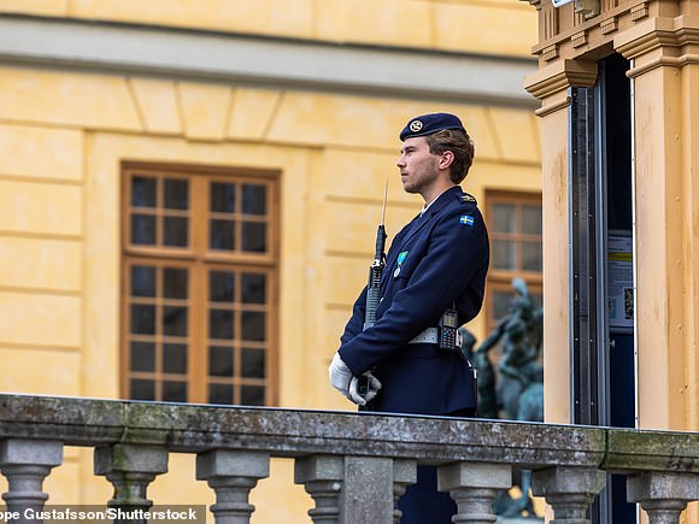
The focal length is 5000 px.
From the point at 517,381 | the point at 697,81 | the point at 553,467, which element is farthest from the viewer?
the point at 517,381

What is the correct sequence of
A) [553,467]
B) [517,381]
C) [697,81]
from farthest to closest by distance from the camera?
[517,381]
[697,81]
[553,467]

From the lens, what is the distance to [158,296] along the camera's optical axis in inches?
1417

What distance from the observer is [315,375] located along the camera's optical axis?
36.1m

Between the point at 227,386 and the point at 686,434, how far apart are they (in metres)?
21.8

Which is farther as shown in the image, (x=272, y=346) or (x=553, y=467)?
(x=272, y=346)

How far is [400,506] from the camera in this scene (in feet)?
49.2

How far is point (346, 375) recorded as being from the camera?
15516mm

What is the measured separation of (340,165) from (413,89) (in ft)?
2.66

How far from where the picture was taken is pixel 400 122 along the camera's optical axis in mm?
36945

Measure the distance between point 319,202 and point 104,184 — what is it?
1753 millimetres

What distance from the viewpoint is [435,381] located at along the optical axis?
15660mm

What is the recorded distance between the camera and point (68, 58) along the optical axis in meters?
35.5

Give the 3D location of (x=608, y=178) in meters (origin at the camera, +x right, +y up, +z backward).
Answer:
(0.92, 0.30, -17.83)

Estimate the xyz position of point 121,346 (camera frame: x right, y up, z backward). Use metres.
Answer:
(-1.63, -0.60, -35.65)

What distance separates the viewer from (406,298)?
15.5 m

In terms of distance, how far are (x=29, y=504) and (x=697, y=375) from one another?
3.71m

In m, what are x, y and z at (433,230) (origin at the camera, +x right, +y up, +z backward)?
(0.27, 0.10, -15.85)

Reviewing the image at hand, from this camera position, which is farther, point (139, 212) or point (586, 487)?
point (139, 212)

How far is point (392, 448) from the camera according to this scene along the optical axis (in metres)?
13.7

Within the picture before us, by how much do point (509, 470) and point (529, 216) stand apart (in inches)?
927

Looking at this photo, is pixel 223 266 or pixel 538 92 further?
pixel 223 266

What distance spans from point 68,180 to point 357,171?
242cm
